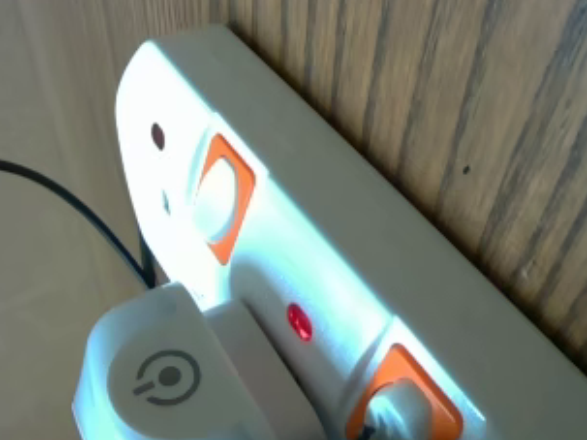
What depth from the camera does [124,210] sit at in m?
0.33

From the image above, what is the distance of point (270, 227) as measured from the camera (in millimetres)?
107

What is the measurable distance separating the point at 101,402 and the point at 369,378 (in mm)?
39

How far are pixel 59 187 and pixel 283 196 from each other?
0.42 meters

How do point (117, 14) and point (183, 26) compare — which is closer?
point (183, 26)

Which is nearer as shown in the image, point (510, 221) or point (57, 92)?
point (510, 221)

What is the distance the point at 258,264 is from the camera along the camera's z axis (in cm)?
11.0

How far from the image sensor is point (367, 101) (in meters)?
0.11

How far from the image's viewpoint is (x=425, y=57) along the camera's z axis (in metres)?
0.09

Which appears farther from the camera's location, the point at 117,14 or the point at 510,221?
the point at 117,14

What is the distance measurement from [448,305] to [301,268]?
0.03 metres

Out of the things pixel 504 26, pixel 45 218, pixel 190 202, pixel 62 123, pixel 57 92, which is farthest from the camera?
pixel 45 218

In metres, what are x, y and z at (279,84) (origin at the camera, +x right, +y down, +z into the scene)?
(-0.002, -0.026, 0.126)

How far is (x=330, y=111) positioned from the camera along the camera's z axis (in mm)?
118

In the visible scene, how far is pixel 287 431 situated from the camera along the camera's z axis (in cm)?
9.4

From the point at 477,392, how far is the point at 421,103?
43 millimetres

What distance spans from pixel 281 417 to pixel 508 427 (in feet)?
0.12

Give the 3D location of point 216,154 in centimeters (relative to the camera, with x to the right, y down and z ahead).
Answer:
(-1.4, -1.2, 11.9)

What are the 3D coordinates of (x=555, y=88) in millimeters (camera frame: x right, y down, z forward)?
(31, -15, 72)

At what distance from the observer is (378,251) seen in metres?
0.10

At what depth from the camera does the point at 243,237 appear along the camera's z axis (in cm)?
11.3

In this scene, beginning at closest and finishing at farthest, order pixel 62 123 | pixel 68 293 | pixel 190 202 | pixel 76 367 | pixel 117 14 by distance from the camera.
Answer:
pixel 190 202 → pixel 117 14 → pixel 62 123 → pixel 68 293 → pixel 76 367
